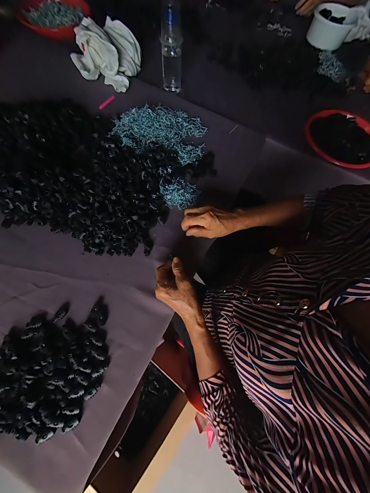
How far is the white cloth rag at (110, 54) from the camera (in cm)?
54.7
